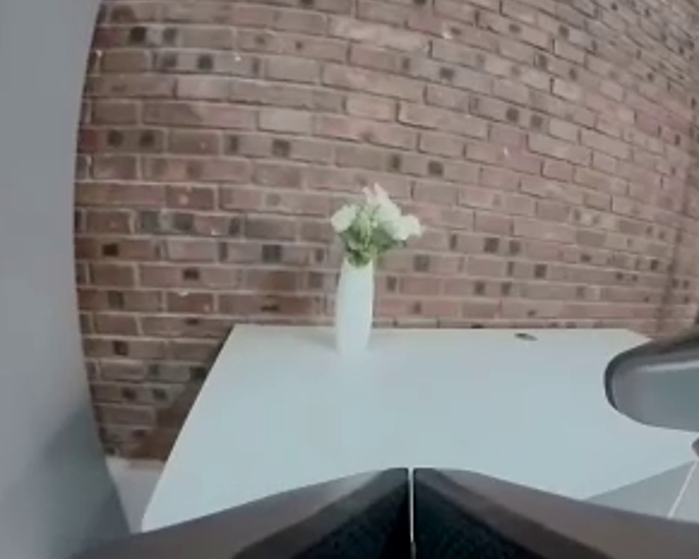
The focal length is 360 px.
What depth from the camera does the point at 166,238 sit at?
2.593ft

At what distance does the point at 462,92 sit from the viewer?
81.5 cm

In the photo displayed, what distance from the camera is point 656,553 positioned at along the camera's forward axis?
0.131ft

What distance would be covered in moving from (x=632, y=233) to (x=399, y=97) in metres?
0.89

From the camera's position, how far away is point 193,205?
0.79 metres

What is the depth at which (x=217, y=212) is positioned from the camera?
2.611 feet

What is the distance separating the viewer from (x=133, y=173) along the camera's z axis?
75.1 centimetres

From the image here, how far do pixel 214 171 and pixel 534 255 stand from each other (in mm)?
847

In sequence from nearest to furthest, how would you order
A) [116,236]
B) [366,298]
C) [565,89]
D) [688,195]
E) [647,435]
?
1. [647,435]
2. [366,298]
3. [116,236]
4. [565,89]
5. [688,195]

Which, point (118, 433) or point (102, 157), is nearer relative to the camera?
point (102, 157)

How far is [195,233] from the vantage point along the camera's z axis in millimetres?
797

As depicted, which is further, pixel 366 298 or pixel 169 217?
pixel 169 217

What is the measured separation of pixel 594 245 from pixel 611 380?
1.08 meters

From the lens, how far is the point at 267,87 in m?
0.76

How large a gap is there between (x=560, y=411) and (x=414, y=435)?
10.59 inches

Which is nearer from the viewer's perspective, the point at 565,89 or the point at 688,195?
the point at 565,89

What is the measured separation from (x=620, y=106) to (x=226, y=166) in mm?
1148

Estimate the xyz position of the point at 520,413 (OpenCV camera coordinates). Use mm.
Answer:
(266, 216, 509)

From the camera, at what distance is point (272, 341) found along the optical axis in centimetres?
76.1

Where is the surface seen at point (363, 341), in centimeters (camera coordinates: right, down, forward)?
(2.7, 12.7, 72.7)

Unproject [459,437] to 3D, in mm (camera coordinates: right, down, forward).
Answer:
(145, 217, 449)

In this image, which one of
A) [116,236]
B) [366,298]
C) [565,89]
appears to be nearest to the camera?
[366,298]

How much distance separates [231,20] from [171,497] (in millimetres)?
883
